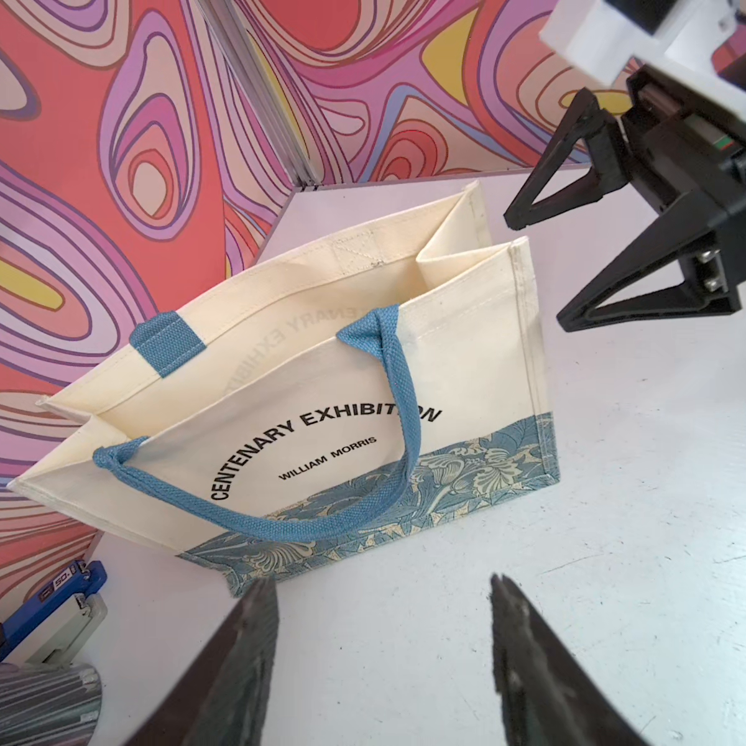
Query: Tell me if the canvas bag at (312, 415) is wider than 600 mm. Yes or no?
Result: no
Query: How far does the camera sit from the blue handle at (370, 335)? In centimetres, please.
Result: 22.7
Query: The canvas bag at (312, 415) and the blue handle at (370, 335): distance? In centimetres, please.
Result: 7.5
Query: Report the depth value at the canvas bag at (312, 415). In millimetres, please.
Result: 271
